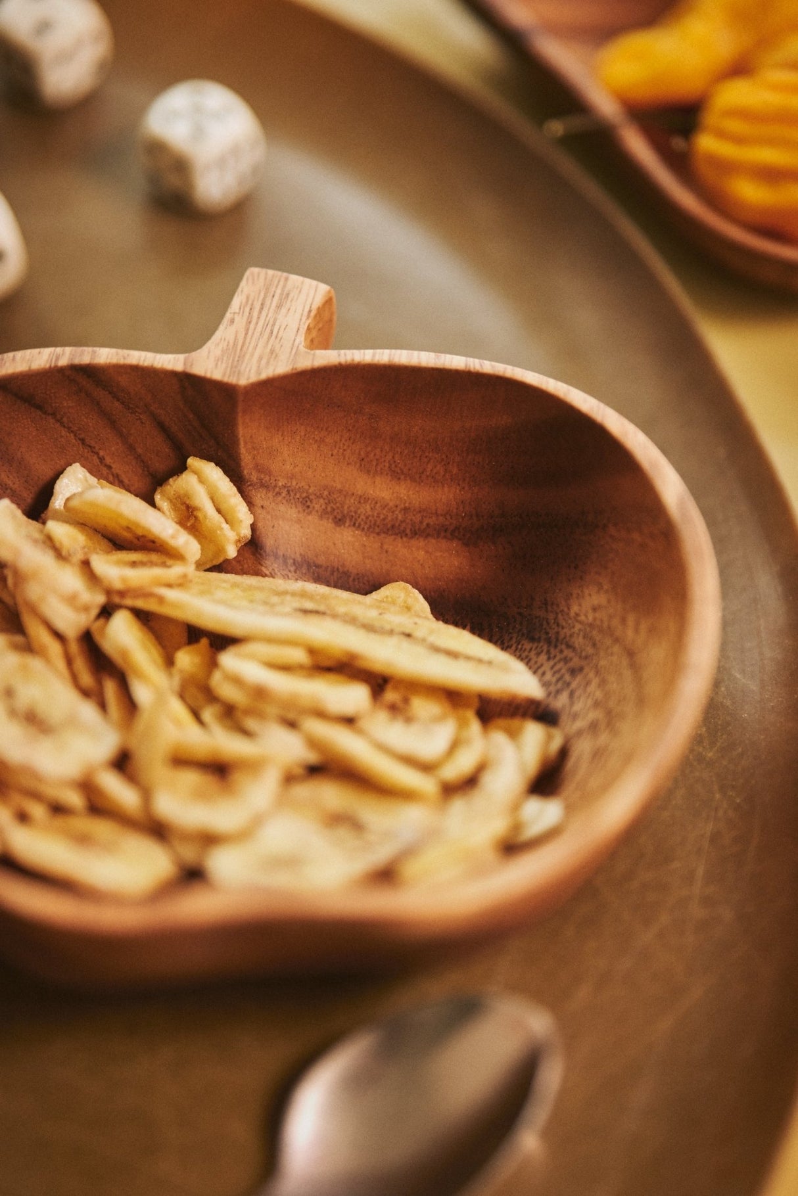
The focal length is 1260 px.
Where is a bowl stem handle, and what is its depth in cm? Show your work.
Pixel: (267, 328)
Endpoints: (192, 372), (330, 290)
Size in the image = √((330 − 192)² + (372 − 290)²) = 161 px
Physical size ≈ 2.4 cm
Depth = focal length × physical size ÷ size in the image = 1260 × 2.4 ÷ 161 = 18.8 cm
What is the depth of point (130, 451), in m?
0.192
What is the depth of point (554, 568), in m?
0.187
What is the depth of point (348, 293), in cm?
23.8
